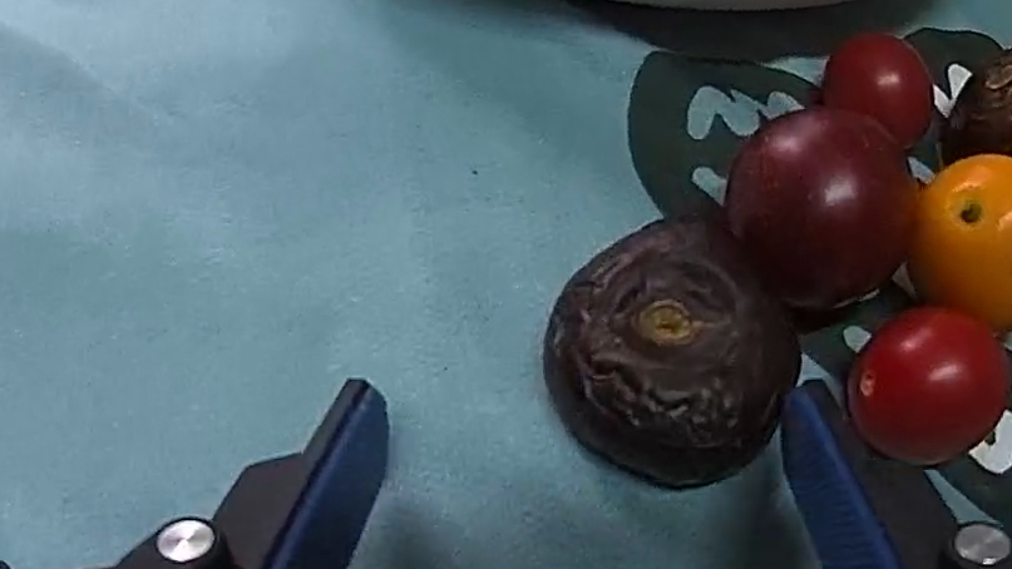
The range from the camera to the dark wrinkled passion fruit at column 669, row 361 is 12.3 centimetres.
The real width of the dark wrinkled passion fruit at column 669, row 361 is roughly 4.1 centimetres.
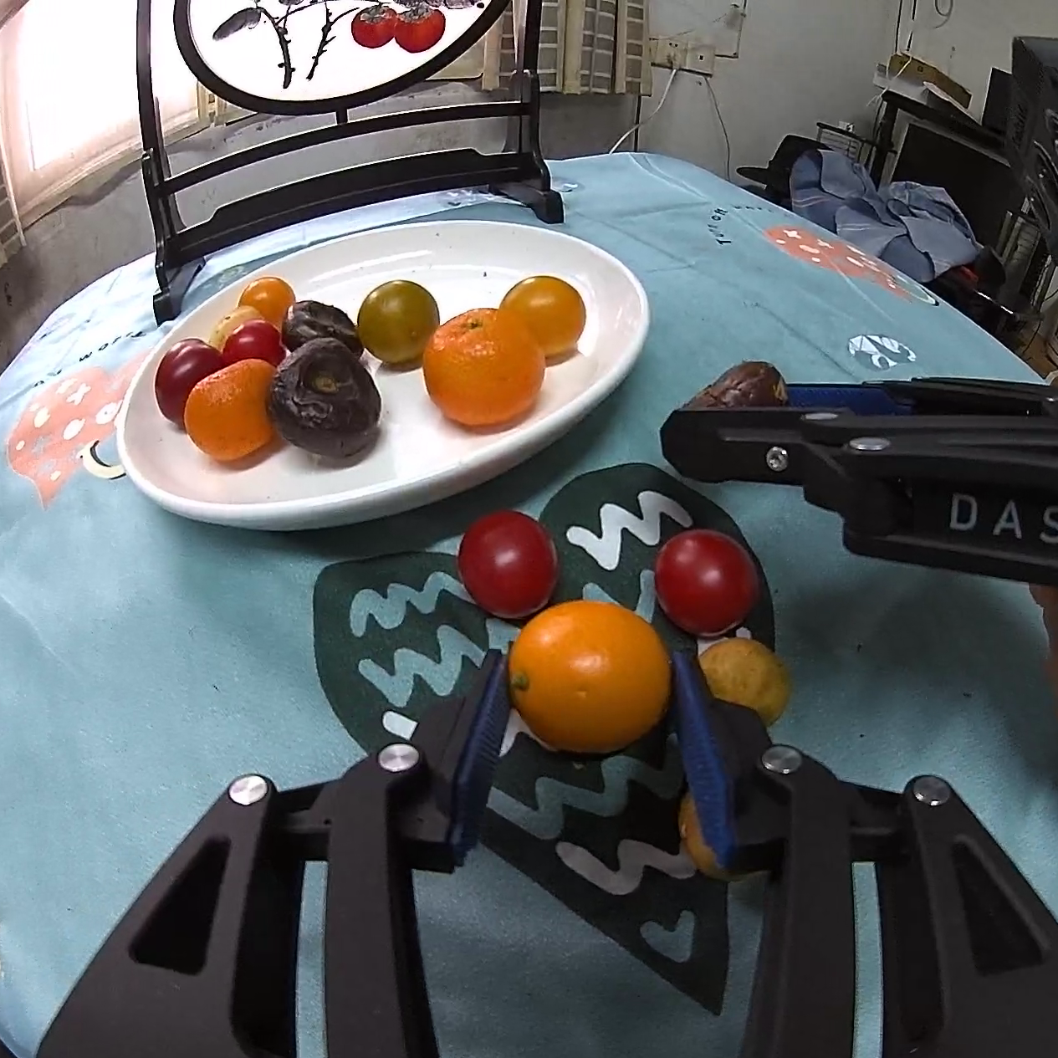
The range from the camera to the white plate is 28.4 centimetres.
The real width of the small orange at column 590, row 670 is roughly 3.6 centimetres.
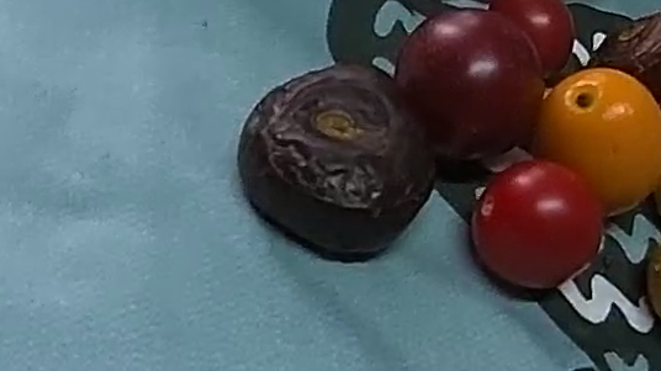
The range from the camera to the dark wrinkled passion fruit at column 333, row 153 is 16.1 centimetres.
